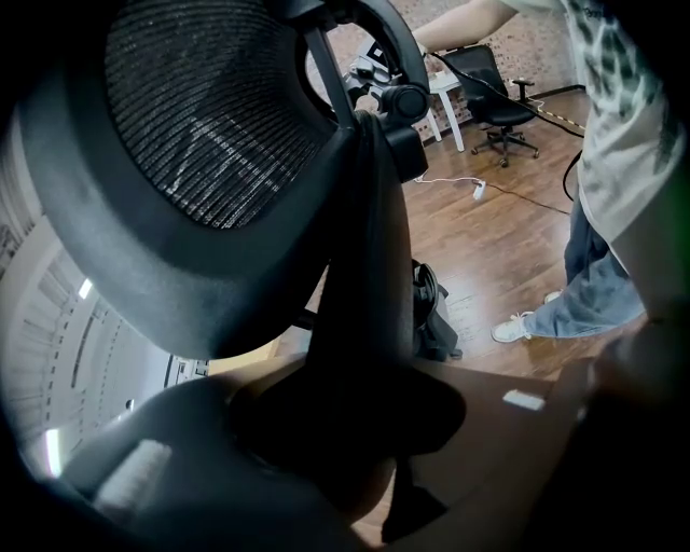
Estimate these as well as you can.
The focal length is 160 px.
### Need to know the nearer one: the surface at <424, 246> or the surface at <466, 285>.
the surface at <466, 285>

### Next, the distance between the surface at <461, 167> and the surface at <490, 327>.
1.560 m or so.

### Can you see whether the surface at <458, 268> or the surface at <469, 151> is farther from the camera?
I'd go with the surface at <469, 151>.

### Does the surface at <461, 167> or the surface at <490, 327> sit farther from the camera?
Looks like the surface at <461, 167>.

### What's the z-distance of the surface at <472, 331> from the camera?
0.755 m from the camera.

